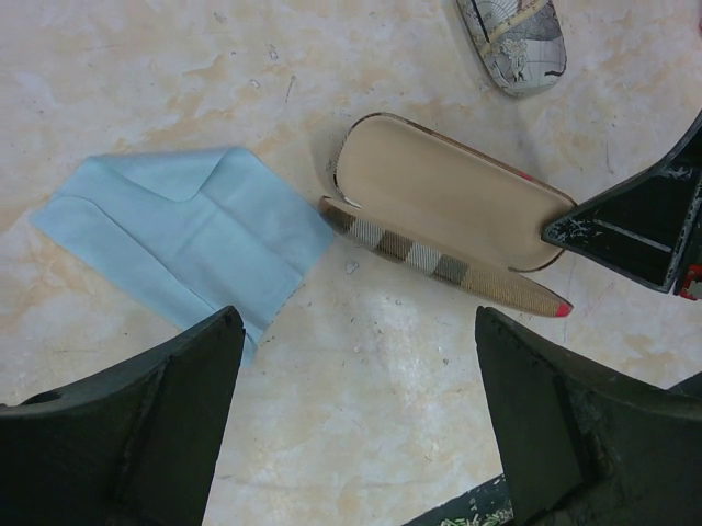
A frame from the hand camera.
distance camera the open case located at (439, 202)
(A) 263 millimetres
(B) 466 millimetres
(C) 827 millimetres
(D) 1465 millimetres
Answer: A
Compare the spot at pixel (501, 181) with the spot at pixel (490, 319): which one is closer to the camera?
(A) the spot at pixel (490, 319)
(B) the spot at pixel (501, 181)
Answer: A
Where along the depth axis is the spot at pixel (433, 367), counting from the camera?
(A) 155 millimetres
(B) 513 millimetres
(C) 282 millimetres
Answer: C
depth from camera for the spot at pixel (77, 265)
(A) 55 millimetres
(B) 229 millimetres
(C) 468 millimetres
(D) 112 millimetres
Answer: B
